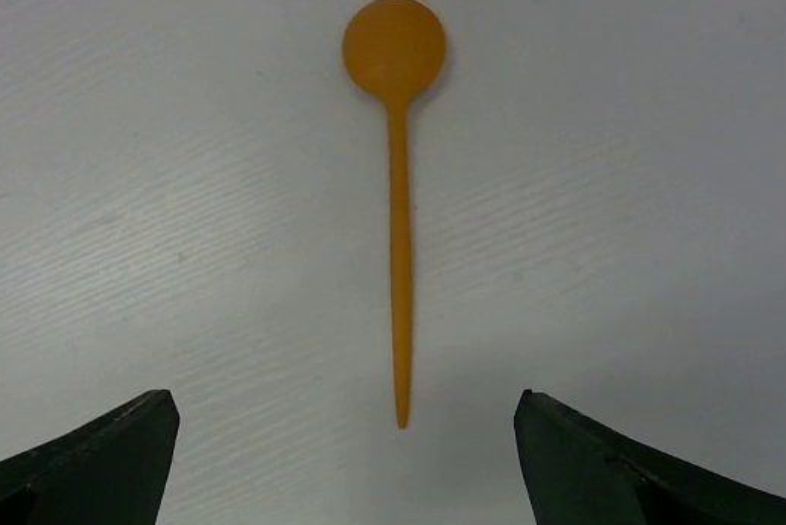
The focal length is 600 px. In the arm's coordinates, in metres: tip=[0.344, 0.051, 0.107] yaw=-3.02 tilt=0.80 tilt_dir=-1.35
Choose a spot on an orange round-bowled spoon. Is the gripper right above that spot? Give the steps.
Orange round-bowled spoon: pixel (396, 35)
Where the gripper would land: (369, 356)
Gap right in the image ~ 0.011 m
Gap up in the image ~ 0.130 m
Image right, in the arm's axes = (cos(yaw), sin(yaw)) = (cos(-3.02), sin(-3.02)) = (-0.993, -0.121)
Image up, in the arm's axes = (-sin(yaw), cos(yaw)) = (0.121, -0.993)
Move = gap right * image right + gap up * image up = 0.011 * (-0.993, -0.121) + 0.130 * (0.121, -0.993) = (0.005, -0.130) m
Target = tip + move = (0.344, 0.051) + (0.005, -0.130) = (0.349, -0.079) m
Length of the move = sqrt(0.005**2 + (-0.130)**2) = 0.130 m
Lined up (within 0.02 m)? 0.130 >= 0.02, so no
